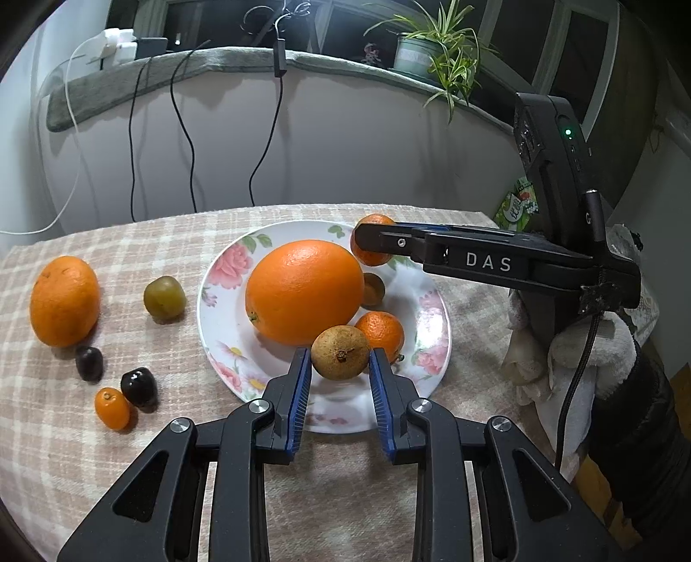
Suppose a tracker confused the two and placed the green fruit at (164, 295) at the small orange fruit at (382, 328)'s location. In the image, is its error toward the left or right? right
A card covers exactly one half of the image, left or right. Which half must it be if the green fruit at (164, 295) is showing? right
